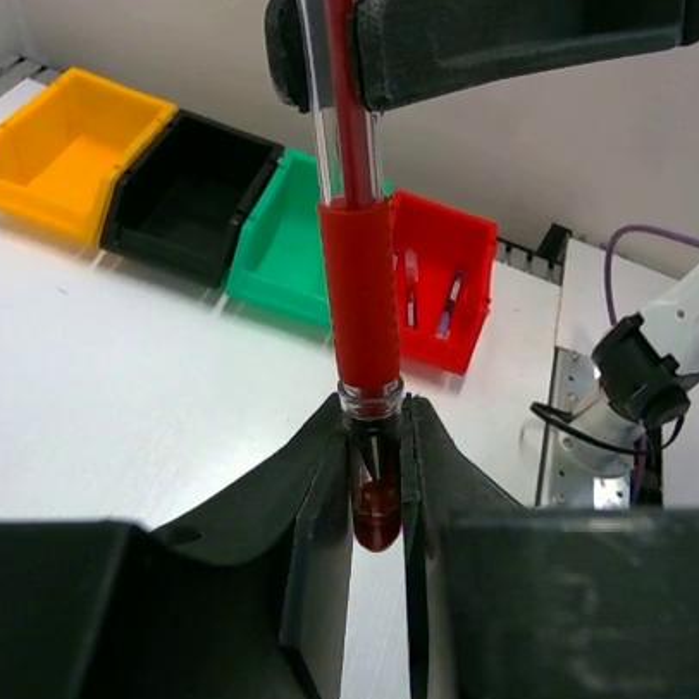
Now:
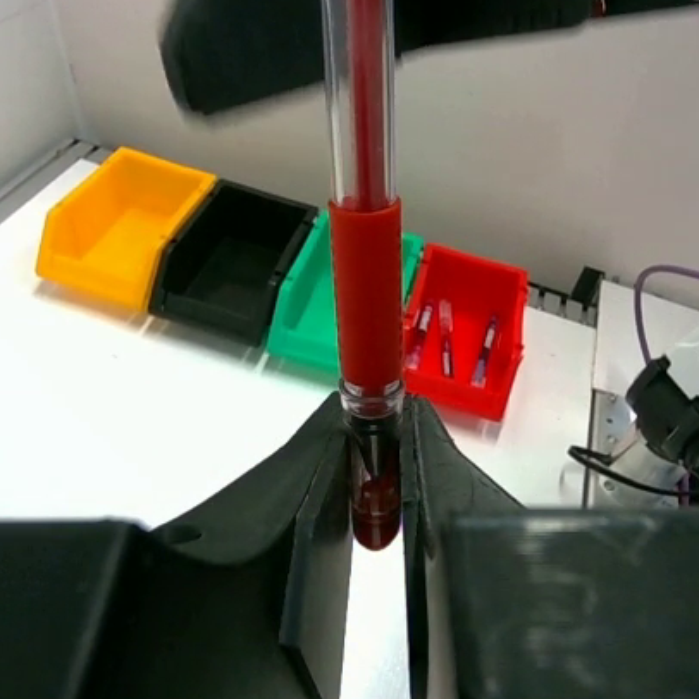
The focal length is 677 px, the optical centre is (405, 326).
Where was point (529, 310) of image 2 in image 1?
[497, 265]
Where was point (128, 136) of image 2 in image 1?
[80, 57]
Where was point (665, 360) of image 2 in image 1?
[638, 318]
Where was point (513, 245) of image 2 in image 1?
[482, 197]
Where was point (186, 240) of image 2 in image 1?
[142, 172]
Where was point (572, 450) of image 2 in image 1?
[534, 406]
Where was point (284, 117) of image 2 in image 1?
[251, 48]
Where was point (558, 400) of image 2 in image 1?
[521, 356]
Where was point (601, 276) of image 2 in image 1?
[568, 234]
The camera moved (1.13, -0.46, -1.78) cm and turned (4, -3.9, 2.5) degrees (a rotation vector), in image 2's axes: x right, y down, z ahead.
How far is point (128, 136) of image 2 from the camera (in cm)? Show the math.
Match in image 1: (80, 57)
Lens distortion: small
With the camera's turn undone = (80, 57) rotated by (-4, 3.9, -2.5) degrees = (132, 130)
Parallax in y = 130 − 136 = -6 px, too small to triangulate
Estimated depth ≈ 94.0 cm
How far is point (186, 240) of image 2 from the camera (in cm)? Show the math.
Match in image 1: (142, 172)
Lens distortion: small
With the camera's turn undone = (142, 172) rotated by (-4, 3.9, -2.5) degrees = (191, 234)
Parallax in y = 234 − 240 = -6 px, too small to triangulate
Estimated depth ≈ 70.3 cm
